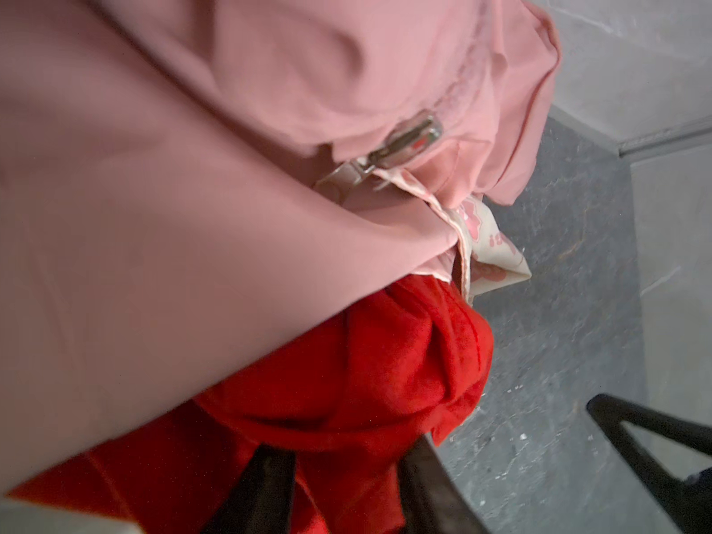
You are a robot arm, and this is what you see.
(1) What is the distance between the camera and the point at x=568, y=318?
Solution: 38.3 centimetres
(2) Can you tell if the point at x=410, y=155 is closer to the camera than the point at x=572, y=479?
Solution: Yep
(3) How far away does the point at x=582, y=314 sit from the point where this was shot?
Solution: 40.6 centimetres
